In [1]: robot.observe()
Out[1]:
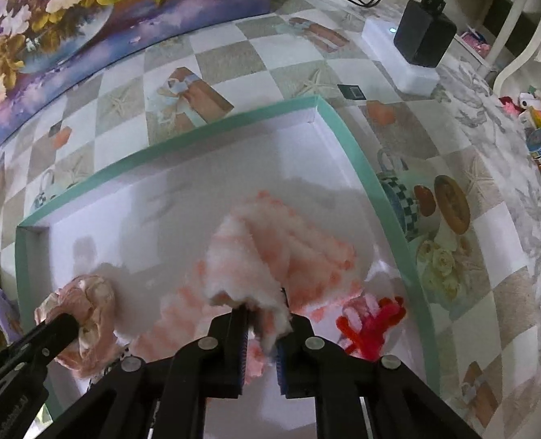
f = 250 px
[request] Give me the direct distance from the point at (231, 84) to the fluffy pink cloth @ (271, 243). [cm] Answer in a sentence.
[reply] The real-world distance between the point at (231, 84) and the fluffy pink cloth @ (271, 243) is approximately 16.1 cm.
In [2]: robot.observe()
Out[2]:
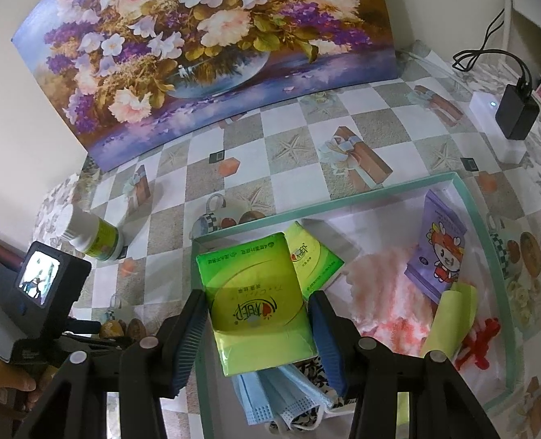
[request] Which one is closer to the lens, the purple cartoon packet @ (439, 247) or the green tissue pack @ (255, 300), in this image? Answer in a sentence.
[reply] Of the two, the purple cartoon packet @ (439, 247) and the green tissue pack @ (255, 300), the one nearest the camera is the green tissue pack.
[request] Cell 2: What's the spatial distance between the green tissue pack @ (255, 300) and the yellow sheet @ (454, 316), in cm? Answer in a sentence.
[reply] Going straight from the green tissue pack @ (255, 300) to the yellow sheet @ (454, 316) covers 14.1 cm.
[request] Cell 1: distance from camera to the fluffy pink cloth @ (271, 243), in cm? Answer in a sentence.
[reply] By my estimate, the fluffy pink cloth @ (271, 243) is 13.4 cm from the camera.
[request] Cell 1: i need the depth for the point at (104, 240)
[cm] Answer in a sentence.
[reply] The point at (104, 240) sits 16.4 cm from the camera.
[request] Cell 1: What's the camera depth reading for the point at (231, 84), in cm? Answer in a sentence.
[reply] Measured from the camera, the point at (231, 84) is 20.6 cm away.
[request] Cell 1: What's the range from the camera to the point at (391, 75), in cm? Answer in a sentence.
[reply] The camera sees the point at (391, 75) at a depth of 21.7 cm.
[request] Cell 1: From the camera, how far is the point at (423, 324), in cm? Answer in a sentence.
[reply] The point at (423, 324) has a depth from the camera of 12.5 cm.
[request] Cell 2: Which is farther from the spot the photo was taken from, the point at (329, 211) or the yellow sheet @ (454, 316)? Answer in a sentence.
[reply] Comparing the point at (329, 211) with the yellow sheet @ (454, 316), the object at greater depth is the point at (329, 211).
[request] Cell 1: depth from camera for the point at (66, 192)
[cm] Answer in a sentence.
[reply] Looking through the camera, the point at (66, 192) is about 14.9 cm away.
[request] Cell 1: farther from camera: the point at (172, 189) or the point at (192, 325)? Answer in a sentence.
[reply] Of the point at (172, 189) and the point at (192, 325), the one farther from the camera is the point at (172, 189).
